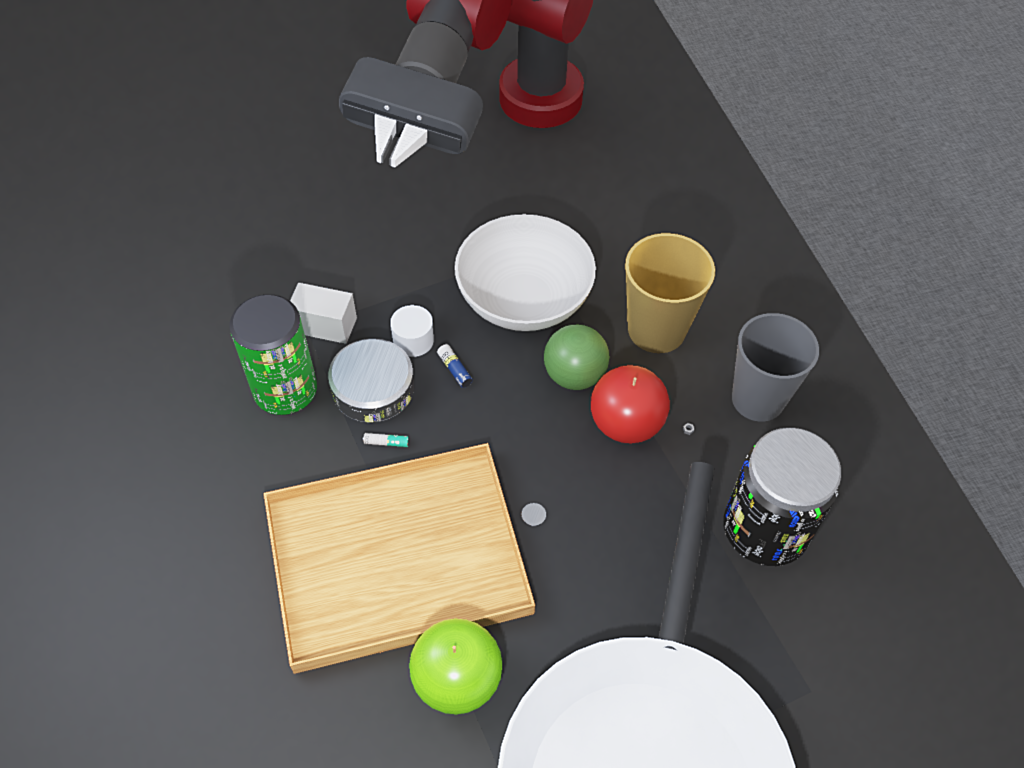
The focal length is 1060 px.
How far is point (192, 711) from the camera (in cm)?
91.4
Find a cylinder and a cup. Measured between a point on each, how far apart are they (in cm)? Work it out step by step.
Cylinder: at (412, 330), depth: about 110.1 cm
Cup: at (668, 279), depth: about 112.6 cm
Difference in the image plane: about 27.6 cm
Depth difference = 112.6 - 110.1 = 2.5 cm
Total distance = sqrt(difference in the image plane^2 + depth difference^2) = sqrt(27.6^2 + 2.5^2) = 27.7 cm
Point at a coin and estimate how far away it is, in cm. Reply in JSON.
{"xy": [533, 514], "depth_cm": 102.0}
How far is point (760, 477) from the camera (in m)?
0.905
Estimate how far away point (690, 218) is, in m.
1.236
